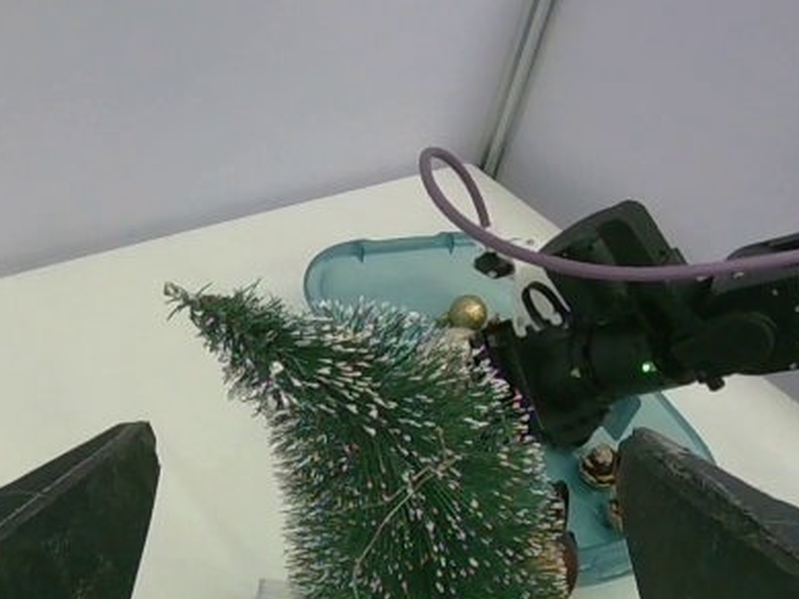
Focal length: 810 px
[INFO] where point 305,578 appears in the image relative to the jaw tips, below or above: below
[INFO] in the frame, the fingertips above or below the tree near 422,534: above
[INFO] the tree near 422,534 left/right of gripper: right
